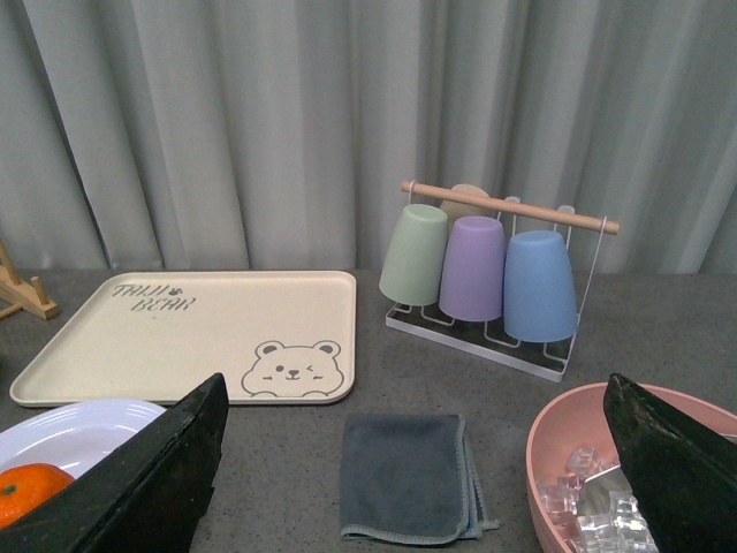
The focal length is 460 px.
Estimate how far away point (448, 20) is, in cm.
60.9
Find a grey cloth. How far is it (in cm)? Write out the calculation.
Location: (410, 489)
Edge pixels: (341, 479), (478, 479)
Apparent size = 478 − 341 = 137 px
Actual size ≈ 12.1 cm
Distance from the camera = focal length × actual size / apparent size = 460 × 12.1 / 137 = 40.6 cm
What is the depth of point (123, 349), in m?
0.575
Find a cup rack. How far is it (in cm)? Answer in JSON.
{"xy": [485, 340], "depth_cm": 57.1}
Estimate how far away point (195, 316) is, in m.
0.635
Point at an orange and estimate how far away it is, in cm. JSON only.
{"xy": [27, 484], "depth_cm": 33.7}
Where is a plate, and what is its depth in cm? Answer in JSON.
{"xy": [73, 437], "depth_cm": 42.9}
